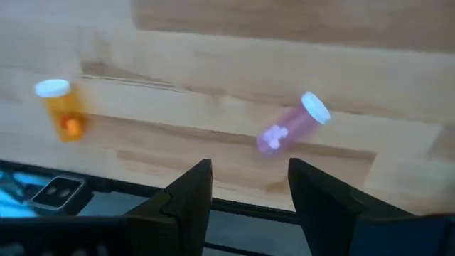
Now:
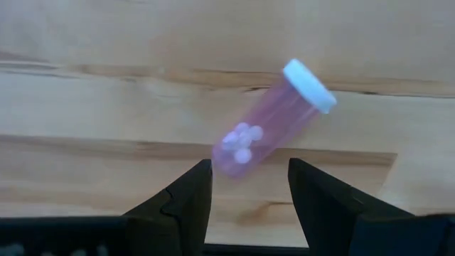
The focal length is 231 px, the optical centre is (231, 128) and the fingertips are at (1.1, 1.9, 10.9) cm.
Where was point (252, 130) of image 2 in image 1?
[281, 130]
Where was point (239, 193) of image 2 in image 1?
[270, 169]
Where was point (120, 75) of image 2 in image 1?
[208, 93]
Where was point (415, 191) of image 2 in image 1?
[392, 181]
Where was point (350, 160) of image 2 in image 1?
[344, 155]
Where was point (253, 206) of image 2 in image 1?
[278, 180]
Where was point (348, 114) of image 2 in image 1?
[342, 125]
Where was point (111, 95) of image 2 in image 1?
[202, 103]
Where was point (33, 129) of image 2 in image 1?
[153, 118]
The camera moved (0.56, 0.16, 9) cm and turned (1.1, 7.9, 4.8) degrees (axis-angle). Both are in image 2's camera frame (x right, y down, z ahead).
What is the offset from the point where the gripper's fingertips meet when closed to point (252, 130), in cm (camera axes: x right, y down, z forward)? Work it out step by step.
In image 1: (281, 130)
Lens distortion: small
Without the rotation = (281, 130) rotated by (-1.1, -7.9, -4.8) degrees = (249, 132)
Parallax in x = 249 - 252 = -3 px, too small to triangulate
Estimated depth ≈ 13.1 cm
Right of the camera = (x - centre x) · depth / focal length = (252 - 231) · 13.1 / 231 = 1.2 cm
Down from the camera = (y - centre y) · depth / focal length = (130 - 128) · 13.1 / 231 = 0.1 cm
Offset = (right, down, depth) - fingertips = (1.2, 0.1, 13.1) - (1.1, 1.9, 10.9) = (0.1, -1.8, 2.2) cm
Is that point where the fingertips would close? no
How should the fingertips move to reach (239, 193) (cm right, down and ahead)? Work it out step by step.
In image 1: (270, 169)
Lens distortion: small
Without the rotation = (270, 169) rotated by (-1.1, -7.9, -4.8) degrees = (241, 171)
Parallax in y = 171 - 193 = -22 px
Pixels from centre = 171 - 128 = 43 px
Depth = (focal length · move down - pixels from centre · move ahead) / parallax = (231 · 0.16 - 43 · 9) / (-22) = (36.96 - 387) / (-22) = -350.04 / (-22) = 15.9 cm
Right of the camera = (x - centre x) · depth / focal length = (239 - 231) · 15.9 / 231 = 0.6 cm
Down from the camera = (y - centre y) · depth / focal length = (193 - 128) · 15.9 / 231 = 4.5 cm
Offset = (right, down, depth) - fingertips = (0.6, 4.5, 15.9) - (1.1, 1.9, 10.9) = (-0.5, 2.6, 5.0) cm
Is that point where the fingertips would close? no
